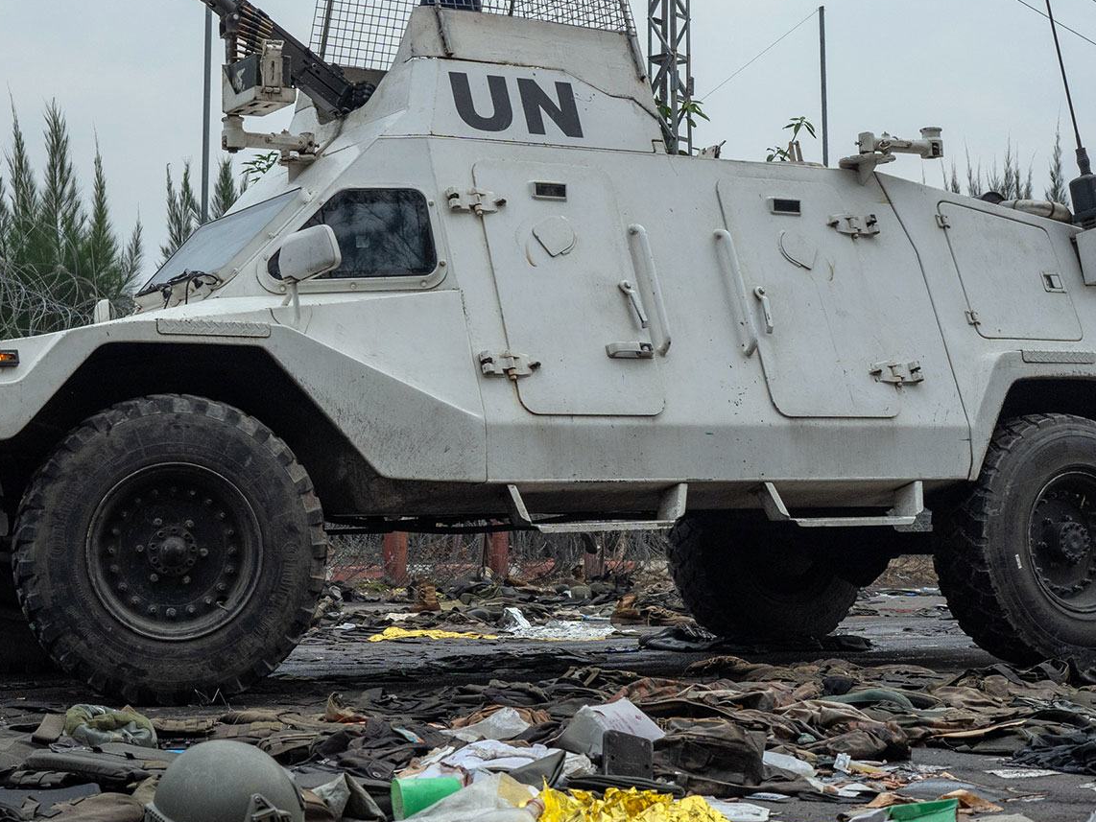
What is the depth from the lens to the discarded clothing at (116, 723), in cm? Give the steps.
Edges: (62, 724), (154, 725)
Actual size parallel to the image plane ≈ 27.7 cm
Size in pixels = √((154 − 62)² + (725 − 724)²) = 92 px
Focal length ≈ 1690 px
Distance from the camera = focal length × actual size / size in pixels = 1690 × 27.7 / 92 = 508.8 cm
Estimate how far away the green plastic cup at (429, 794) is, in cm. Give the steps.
Edges: (390, 792), (464, 783)
Actual size parallel to the image plane ≈ 17.7 cm
Size in pixels = √((464 − 390)² + (792 − 783)²) = 75 px
Distance from the camera = focal length × actual size / size in pixels = 1690 × 17.7 / 75 = 398.8 cm
